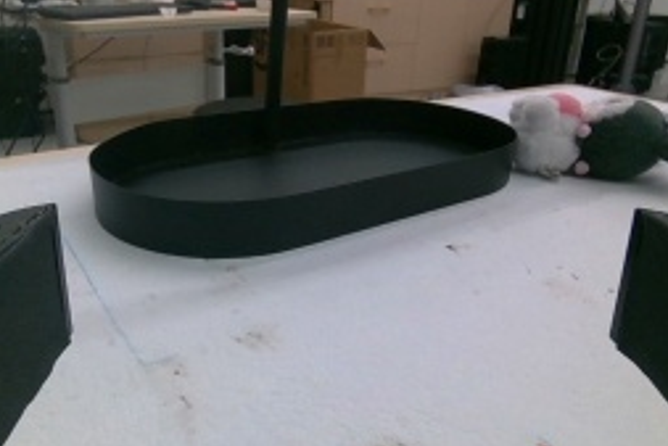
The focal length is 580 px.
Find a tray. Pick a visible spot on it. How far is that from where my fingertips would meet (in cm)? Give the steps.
Where the fingertips would meet: pixel (331, 236), depth ≈ 11.4 cm
Tray: pixel (260, 180), depth ≈ 38.0 cm
Forward = object depth − fingertip depth = 38.0 − 11.4 = 26.6 cm
Right of the fingertips ≈ -2.5 cm
Down from the fingertips ≈ -1.9 cm
Distance = √(forward² + right² + down²) = √(26.6² + (-2.5)² + (-1.9)²) = 26.8 cm
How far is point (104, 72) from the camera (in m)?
2.233
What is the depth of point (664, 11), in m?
3.873
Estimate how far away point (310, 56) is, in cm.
222.6
